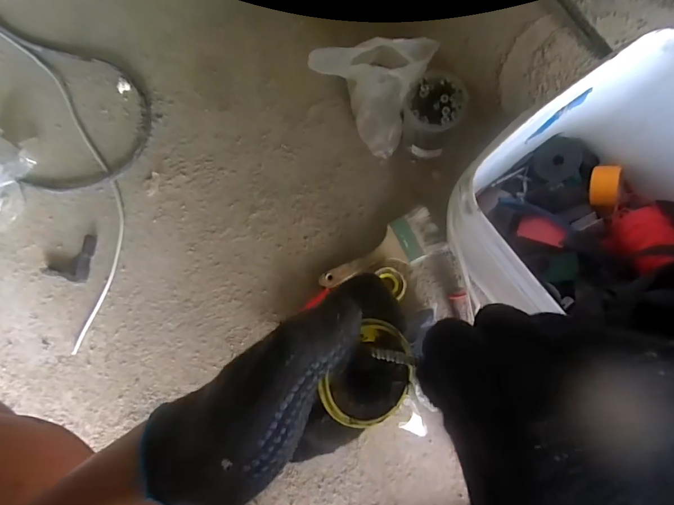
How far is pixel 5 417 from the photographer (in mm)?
333

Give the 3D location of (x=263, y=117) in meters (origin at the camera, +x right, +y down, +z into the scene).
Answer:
(-0.121, -0.221, 0.667)

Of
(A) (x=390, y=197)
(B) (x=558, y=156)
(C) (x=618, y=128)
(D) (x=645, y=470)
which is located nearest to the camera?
(D) (x=645, y=470)

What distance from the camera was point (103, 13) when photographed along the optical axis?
28.50 inches

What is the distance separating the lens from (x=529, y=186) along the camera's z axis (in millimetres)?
576

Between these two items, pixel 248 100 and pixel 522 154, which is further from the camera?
pixel 248 100

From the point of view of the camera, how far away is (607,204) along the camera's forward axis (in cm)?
51.3

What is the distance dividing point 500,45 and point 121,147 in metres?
0.641

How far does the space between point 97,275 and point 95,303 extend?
0.149 ft

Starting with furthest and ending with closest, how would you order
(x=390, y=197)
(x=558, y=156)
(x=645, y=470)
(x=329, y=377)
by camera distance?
(x=390, y=197) → (x=558, y=156) → (x=329, y=377) → (x=645, y=470)

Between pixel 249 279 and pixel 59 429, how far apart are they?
326mm

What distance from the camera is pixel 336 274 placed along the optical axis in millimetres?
633

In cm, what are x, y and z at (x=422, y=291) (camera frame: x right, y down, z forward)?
(13.1, 6.0, 62.0)

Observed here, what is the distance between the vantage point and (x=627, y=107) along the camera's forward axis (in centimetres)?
46.6

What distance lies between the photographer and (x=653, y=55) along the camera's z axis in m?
0.400

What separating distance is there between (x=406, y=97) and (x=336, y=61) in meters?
0.107

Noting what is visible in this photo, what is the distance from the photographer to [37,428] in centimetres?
35.5

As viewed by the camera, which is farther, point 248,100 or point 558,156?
point 248,100

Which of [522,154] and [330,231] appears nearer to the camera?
[522,154]

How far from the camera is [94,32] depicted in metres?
0.711

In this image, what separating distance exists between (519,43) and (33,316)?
90.3 centimetres

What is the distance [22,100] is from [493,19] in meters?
0.803

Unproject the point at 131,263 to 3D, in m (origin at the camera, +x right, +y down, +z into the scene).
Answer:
(-0.340, 0.018, 0.674)
